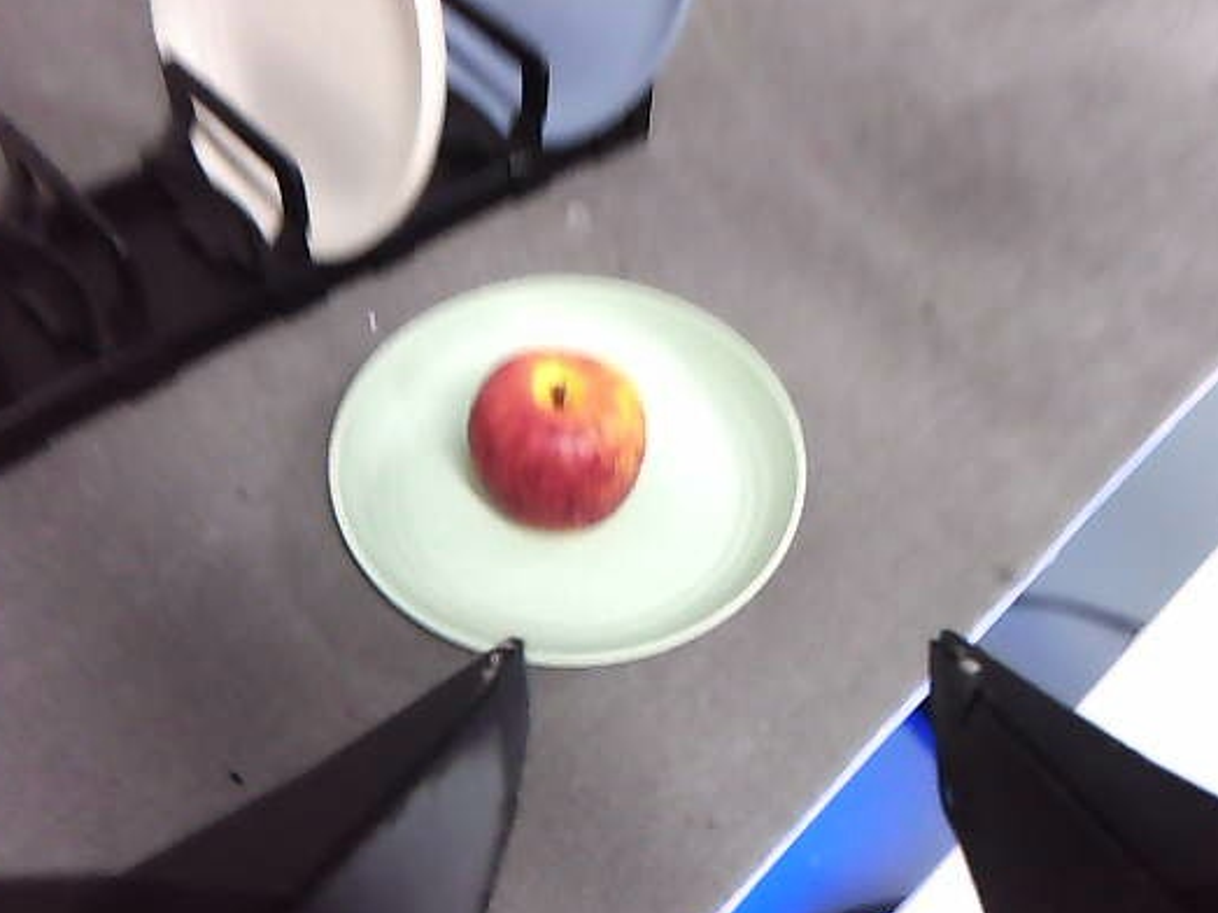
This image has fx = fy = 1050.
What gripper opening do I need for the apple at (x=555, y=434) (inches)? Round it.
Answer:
3 inches
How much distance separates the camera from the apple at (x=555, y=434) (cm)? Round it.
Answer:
41 centimeters
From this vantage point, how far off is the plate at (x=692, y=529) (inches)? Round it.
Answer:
18 inches
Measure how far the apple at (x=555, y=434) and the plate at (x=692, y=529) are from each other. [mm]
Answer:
83 millimeters
